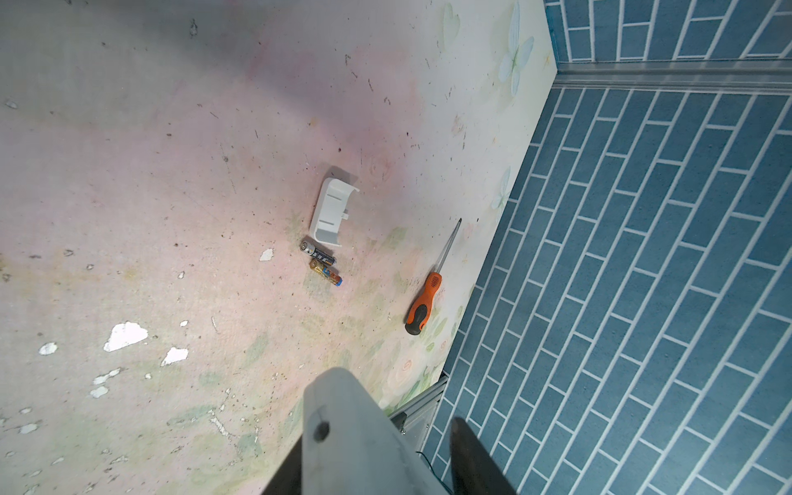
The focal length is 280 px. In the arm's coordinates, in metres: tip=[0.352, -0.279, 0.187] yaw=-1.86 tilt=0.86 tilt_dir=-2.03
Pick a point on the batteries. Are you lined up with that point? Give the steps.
Batteries: pixel (318, 254)
Going straight down, the gripper lands at: (189, 251)
Error right in the picture ~ 0.092 m
Error up in the picture ~ -0.039 m
Picture right, in the arm's axes = (cos(yaw), sin(yaw)) = (cos(-1.86), sin(-1.86)) = (-0.285, -0.958)
Picture up, in the arm's axes = (-sin(yaw), cos(yaw)) = (0.958, -0.285)
Move = error right * picture right + error up * picture up = 0.092 * (-0.285, -0.958) + (-0.039) * (0.958, -0.285) = (-0.064, -0.077) m
New position = tip + move = (0.352, -0.279) + (-0.064, -0.077) = (0.288, -0.356) m
Length of the move = sqrt((-0.064)**2 + (-0.077)**2) = 0.100 m
Lined up (within 0.02 m)? 0.100 >= 0.02, so no
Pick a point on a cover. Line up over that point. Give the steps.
Cover: pixel (332, 211)
Going straight down, the gripper lands at: (189, 251)
Error right in the picture ~ 0.119 m
Error up in the picture ~ -0.010 m, after correcting for the viewing angle (in raw pixels, the point is above the landing spot)
Picture right, in the arm's axes = (cos(yaw), sin(yaw)) = (cos(-1.86), sin(-1.86)) = (-0.285, -0.958)
Picture up, in the arm's axes = (-sin(yaw), cos(yaw)) = (0.958, -0.285)
Move = error right * picture right + error up * picture up = 0.119 * (-0.285, -0.958) + (-0.010) * (0.958, -0.285) = (-0.043, -0.111) m
New position = tip + move = (0.352, -0.279) + (-0.043, -0.111) = (0.309, -0.390) m
Length of the move = sqrt((-0.043)**2 + (-0.111)**2) = 0.119 m
Lined up to begin with (within 0.02 m)? 0.119 >= 0.02, so no
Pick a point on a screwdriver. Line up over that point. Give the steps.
Screwdriver: pixel (424, 302)
Going straight down, the gripper lands at: (189, 251)
Error right in the picture ~ 0.264 m
Error up in the picture ~ -0.195 m
Picture right, in the arm's axes = (cos(yaw), sin(yaw)) = (cos(-1.86), sin(-1.86)) = (-0.285, -0.958)
Picture up, in the arm's axes = (-sin(yaw), cos(yaw)) = (0.958, -0.285)
Move = error right * picture right + error up * picture up = 0.264 * (-0.285, -0.958) + (-0.195) * (0.958, -0.285) = (-0.262, -0.197) m
New position = tip + move = (0.352, -0.279) + (-0.262, -0.197) = (0.090, -0.476) m
Length of the move = sqrt((-0.262)**2 + (-0.197)**2) = 0.328 m
Lined up to begin with (within 0.02 m)? 0.328 >= 0.02, so no
